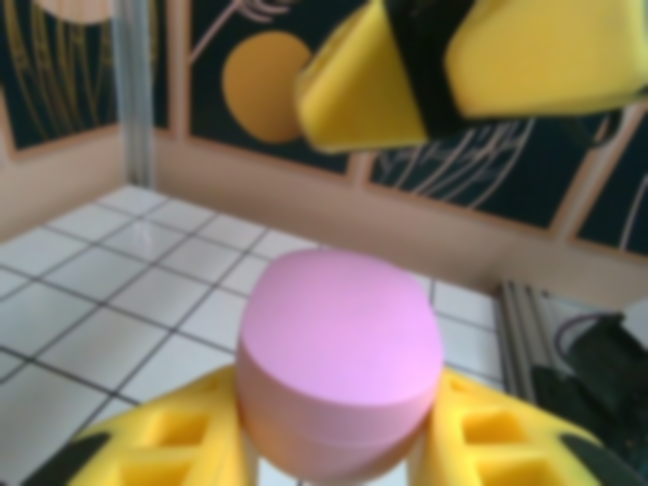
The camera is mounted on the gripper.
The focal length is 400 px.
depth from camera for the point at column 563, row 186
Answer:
62.0 cm.
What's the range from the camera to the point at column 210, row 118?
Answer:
72.9 cm.
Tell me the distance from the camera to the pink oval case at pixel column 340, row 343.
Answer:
6.9 cm.
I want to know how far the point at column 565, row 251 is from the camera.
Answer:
66.4 cm.
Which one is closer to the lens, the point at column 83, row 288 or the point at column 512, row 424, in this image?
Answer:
The point at column 512, row 424.
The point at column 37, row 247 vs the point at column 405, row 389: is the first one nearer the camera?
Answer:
Nope.
